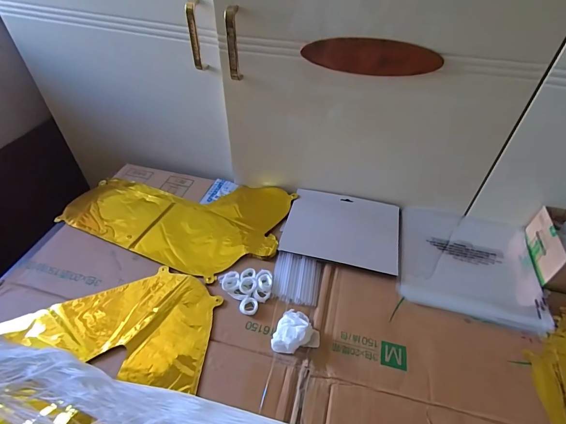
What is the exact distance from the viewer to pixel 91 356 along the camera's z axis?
0.433 m

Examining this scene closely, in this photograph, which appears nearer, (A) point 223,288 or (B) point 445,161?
(A) point 223,288

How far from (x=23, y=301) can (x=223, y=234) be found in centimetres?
31.1

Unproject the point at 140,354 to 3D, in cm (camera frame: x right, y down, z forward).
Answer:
(-18.5, 18.5, 43.3)

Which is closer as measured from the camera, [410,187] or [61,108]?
[410,187]

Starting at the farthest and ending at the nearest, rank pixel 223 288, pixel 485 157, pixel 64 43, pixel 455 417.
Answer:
pixel 64 43 > pixel 485 157 > pixel 223 288 > pixel 455 417

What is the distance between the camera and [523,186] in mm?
756

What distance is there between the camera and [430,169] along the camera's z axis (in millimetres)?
691

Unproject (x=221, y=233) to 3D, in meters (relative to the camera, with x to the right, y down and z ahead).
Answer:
(-0.109, 0.038, 0.587)

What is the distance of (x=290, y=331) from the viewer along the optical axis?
441 millimetres

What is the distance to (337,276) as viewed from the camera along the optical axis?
1.758 feet

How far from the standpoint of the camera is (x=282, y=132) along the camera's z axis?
2.418 ft

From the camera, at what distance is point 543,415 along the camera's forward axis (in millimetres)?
395

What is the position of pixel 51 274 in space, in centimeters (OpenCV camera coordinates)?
(-37.0, 10.0, 53.1)

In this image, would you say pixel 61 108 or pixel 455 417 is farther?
pixel 61 108

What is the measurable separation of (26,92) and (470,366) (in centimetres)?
127.7

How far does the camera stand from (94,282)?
51.7 cm

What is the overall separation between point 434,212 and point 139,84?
2.958ft

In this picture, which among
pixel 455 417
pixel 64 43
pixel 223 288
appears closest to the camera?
pixel 455 417

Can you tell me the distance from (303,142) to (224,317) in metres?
0.437

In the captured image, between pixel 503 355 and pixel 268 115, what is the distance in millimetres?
581

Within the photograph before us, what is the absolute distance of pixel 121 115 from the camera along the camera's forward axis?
3.316 ft

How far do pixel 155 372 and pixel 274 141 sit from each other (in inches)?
19.75
